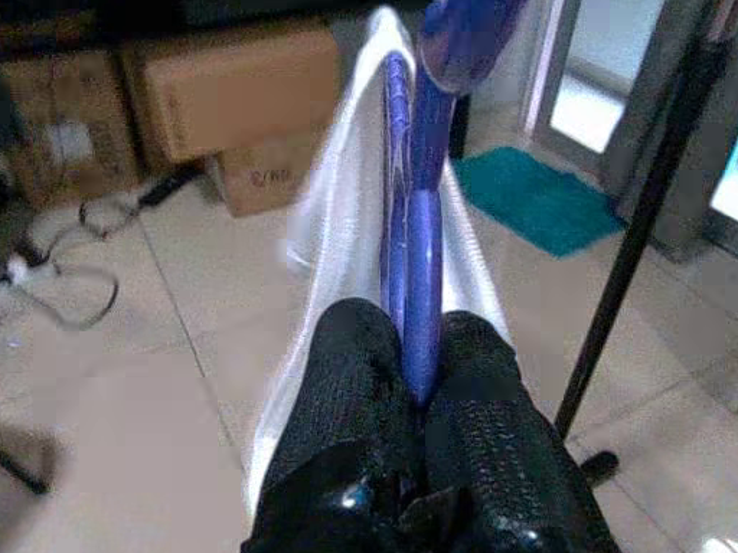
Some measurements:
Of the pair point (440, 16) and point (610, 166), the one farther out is point (610, 166).
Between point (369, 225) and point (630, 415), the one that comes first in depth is point (369, 225).
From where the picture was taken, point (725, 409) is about 42.8 inches away.
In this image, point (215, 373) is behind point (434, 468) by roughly 42.9 inches.
